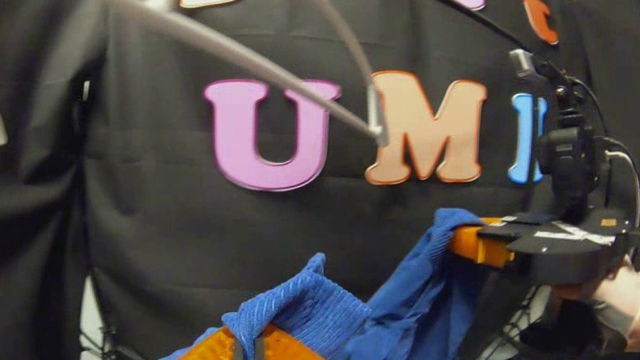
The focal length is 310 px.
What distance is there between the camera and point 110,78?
2.034 feet

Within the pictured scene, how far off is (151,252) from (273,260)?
30.7 centimetres

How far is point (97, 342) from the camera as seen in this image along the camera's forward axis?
0.69 metres

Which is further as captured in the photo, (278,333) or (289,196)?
(289,196)

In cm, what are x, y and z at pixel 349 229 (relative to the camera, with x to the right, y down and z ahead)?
(7.0, 12.8, 70.2)

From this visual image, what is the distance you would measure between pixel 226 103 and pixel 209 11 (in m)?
0.29

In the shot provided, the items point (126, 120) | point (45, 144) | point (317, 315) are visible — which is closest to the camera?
point (317, 315)

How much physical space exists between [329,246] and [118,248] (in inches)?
20.96

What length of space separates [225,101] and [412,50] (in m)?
0.48

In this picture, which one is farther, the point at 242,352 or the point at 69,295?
the point at 69,295

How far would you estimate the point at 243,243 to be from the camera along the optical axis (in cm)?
68.1

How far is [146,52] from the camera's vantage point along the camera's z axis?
629 millimetres

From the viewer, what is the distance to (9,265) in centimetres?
34.6

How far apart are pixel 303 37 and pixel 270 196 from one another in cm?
43.2

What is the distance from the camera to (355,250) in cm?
70.9

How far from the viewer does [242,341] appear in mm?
108

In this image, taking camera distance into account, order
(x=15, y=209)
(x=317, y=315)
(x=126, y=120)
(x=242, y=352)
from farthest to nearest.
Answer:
(x=126, y=120), (x=15, y=209), (x=317, y=315), (x=242, y=352)

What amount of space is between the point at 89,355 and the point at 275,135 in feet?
3.62

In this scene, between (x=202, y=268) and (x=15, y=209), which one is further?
(x=202, y=268)

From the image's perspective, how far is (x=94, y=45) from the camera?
0.57 meters

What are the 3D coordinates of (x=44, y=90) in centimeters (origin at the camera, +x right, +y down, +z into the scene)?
(-60.3, -24.6, 45.6)

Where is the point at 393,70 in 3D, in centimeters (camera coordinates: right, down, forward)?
(18.5, -29.1, 67.6)

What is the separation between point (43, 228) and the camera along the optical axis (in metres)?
0.46
